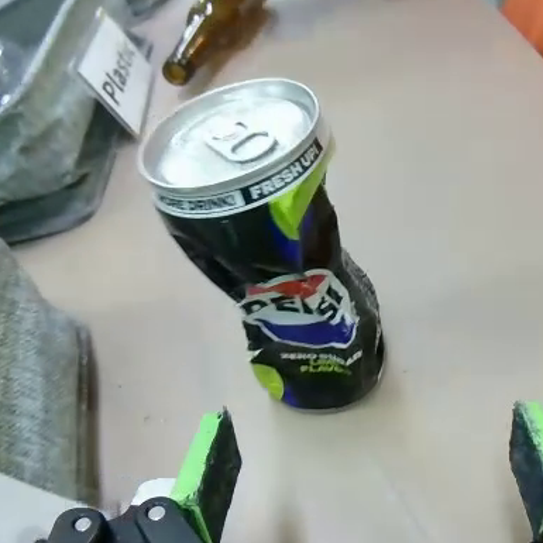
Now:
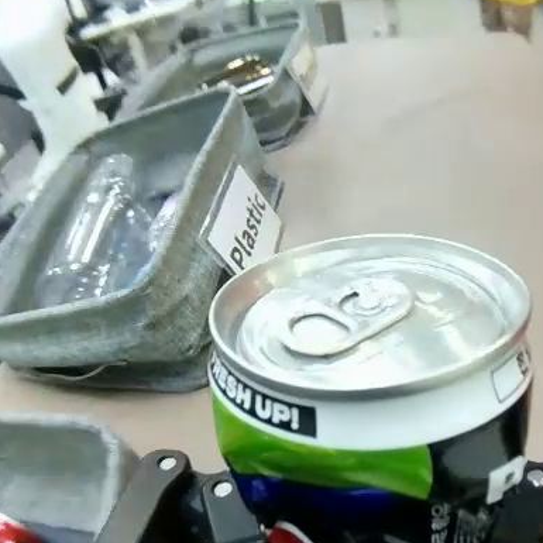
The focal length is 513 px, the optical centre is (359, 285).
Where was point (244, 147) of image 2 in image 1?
[111, 3]
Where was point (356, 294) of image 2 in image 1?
moved
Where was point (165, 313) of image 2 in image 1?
[39, 136]
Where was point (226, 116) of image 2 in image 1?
out of view
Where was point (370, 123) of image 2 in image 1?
out of view
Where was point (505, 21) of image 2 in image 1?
out of view
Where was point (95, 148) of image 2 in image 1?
out of view
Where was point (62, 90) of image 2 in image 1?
out of view
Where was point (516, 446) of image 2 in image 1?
on the gripper
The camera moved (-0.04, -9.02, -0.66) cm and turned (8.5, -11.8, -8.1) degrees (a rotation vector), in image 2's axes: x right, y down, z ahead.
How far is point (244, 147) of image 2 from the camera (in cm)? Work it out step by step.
In image 1: (111, 3)
Lens distortion: too large to triangulate
Depth ~ 45.5 cm
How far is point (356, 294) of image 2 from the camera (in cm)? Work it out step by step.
In image 1: it moved, so can't triangulate
Depth ~ 11.7 cm
